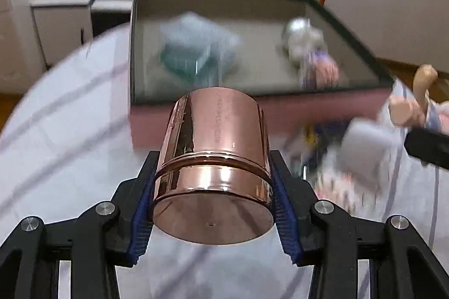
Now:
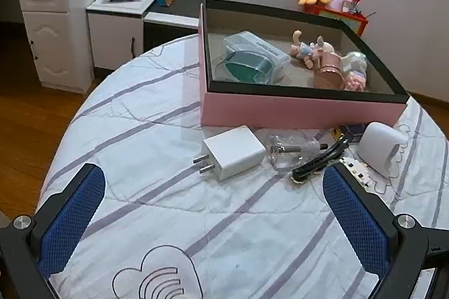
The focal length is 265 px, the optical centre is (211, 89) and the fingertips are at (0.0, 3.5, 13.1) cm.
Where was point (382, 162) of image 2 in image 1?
[370, 170]
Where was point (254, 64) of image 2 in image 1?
[196, 58]
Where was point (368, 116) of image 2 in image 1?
[345, 111]
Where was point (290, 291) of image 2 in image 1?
out of view
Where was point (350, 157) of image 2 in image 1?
[330, 168]
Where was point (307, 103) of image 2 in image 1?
[267, 106]
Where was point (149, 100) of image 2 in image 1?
[72, 121]
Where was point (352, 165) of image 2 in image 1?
[333, 180]
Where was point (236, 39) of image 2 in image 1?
[176, 27]
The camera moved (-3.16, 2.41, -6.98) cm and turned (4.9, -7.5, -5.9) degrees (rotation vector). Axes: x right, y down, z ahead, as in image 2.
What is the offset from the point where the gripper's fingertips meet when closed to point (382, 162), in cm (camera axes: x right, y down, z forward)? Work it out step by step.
In image 1: (370, 170)
Lens distortion: noticeable, but triangulation still works here
Corrected for the turn = (370, 170) rotated by (-4.9, 7.5, 5.9) degrees = (416, 225)
Disparity in y = 225 - 162 = 63 px
Pixels from centre = 225 - 89 = 136 px
Depth = (focal length * move down - pixels from centre * move ahead) / disparity = (265 * 2.41 - 136 * (-6.98)) / 63 = (638.65 - (-949.28)) / 63 = 1587.93 / 63 = 25.2 cm
Right of the camera ~ 20.0 cm
Down from the camera ~ 8.6 cm
From the fingertips = (right, down, depth) - fingertips = (20.0, 8.6, 25.2) - (0.0, 3.5, 13.1) = (20.0, 5.1, 12.1) cm
If I closed now, would that point be between the fingertips? no
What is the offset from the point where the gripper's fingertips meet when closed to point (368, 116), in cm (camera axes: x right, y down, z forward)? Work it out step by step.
In image 1: (345, 111)
Lens distortion: noticeable, but triangulation still works here
Corrected for the turn = (345, 111) rotated by (-4.9, 7.5, 5.9) degrees = (390, 154)
Disparity in y = 154 - 116 = 38 px
Pixels from centre = 154 - 89 = 65 px
Depth = (focal length * move down - pixels from centre * move ahead) / disparity = (265 * 2.41 - 65 * (-6.98)) / 38 = (638.65 - (-453.7)) / 38 = 1092.35 / 38 = 28.7 cm
Right of the camera ~ 19.6 cm
Down from the camera ~ 3.4 cm
From the fingertips = (right, down, depth) - fingertips = (19.6, 3.4, 28.7) - (0.0, 3.5, 13.1) = (19.6, -0.1, 15.6) cm
If I closed now, would that point be between the fingertips? no
